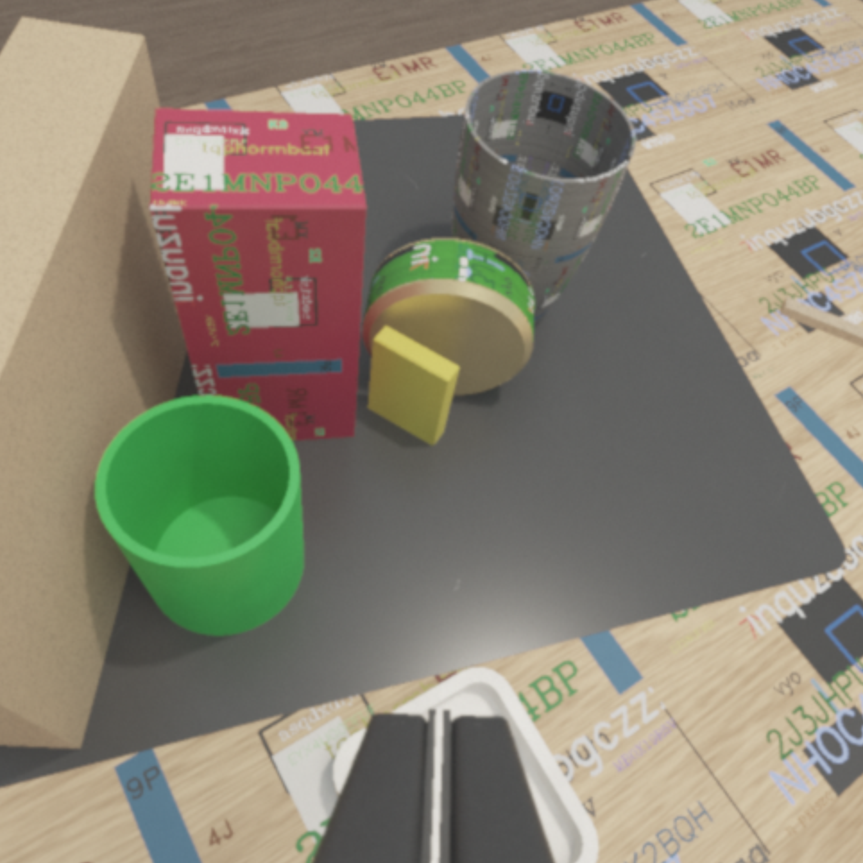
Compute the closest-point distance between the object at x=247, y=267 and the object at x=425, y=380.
0.9 centimeters.
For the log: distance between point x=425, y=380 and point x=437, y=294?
4.0 centimeters.
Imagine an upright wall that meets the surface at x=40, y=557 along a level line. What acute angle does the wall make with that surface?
0°.
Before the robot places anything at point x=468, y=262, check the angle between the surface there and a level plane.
4°.
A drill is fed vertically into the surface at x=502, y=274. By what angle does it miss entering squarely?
28°.
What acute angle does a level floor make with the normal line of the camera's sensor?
57°.
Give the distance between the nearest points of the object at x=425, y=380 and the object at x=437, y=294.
0.4 centimeters.
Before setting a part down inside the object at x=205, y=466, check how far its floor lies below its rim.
7.7 centimeters.
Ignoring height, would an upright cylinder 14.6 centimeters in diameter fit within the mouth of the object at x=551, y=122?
No.
